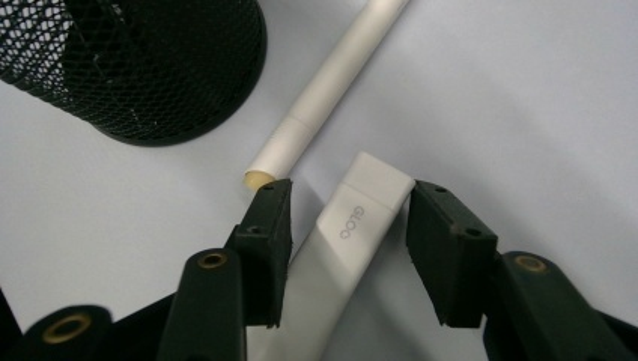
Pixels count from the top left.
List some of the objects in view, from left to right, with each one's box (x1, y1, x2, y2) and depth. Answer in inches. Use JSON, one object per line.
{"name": "black mesh pen holder", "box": [0, 0, 266, 146], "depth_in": 3.6}
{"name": "white cylindrical pen", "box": [244, 0, 409, 190], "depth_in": 4.5}
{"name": "white cylindrical pen", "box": [247, 153, 414, 361], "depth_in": 3.6}

